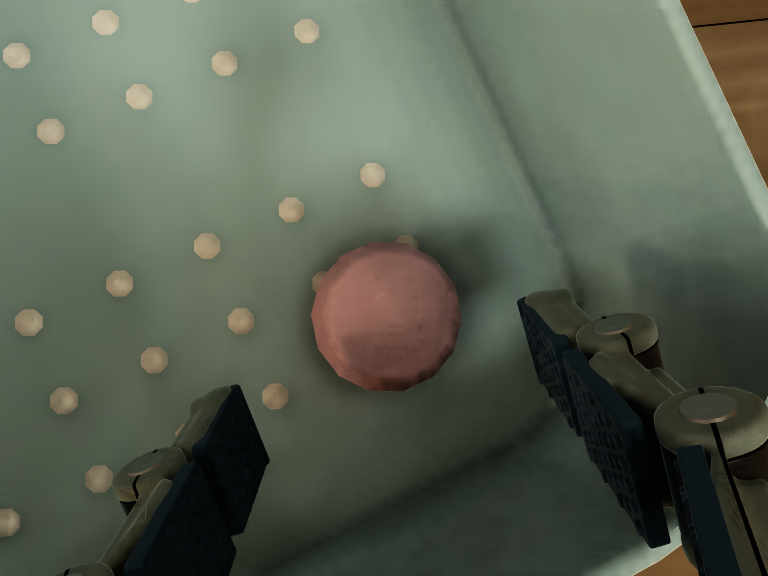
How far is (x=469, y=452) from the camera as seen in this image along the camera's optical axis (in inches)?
10.16

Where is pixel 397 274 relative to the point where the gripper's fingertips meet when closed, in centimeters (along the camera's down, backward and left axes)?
(-3.4, -5.2, -0.3)

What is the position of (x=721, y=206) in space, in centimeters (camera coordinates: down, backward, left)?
(-2.0, -16.6, -8.1)

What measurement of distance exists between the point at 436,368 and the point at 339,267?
1.84 inches

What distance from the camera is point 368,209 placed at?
261 millimetres

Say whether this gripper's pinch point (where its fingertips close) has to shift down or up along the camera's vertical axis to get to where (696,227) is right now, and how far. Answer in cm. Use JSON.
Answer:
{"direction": "up", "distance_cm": 4.6}

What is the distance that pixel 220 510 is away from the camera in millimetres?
158

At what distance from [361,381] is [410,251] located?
1.81 inches

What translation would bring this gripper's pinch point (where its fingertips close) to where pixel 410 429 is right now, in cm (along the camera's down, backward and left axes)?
(2.2, -8.9, -0.8)

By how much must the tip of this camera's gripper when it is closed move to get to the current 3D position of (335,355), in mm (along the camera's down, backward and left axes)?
(-8, -57, 17)

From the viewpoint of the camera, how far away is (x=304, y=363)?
0.832ft

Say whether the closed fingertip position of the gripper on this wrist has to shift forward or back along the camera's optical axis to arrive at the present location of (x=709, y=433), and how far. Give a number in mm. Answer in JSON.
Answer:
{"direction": "back", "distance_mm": 69}

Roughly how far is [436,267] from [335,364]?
0.152ft

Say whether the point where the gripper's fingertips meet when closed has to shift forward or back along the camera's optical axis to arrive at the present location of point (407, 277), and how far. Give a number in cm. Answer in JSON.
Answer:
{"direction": "forward", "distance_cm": 5.1}

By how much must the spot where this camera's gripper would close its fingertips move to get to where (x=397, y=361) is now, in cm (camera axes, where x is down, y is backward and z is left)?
(-0.7, -5.1, -0.3)

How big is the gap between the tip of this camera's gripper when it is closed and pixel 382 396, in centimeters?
8.9

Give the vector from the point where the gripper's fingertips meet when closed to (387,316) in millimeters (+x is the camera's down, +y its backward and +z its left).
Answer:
(-21, -47, 1)

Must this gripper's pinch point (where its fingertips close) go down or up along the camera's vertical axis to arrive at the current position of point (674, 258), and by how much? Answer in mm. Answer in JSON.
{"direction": "up", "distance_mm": 38}

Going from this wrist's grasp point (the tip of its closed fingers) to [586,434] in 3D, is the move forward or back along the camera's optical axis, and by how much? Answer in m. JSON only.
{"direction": "back", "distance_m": 0.028}

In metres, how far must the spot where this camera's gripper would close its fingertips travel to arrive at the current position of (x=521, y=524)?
0.05
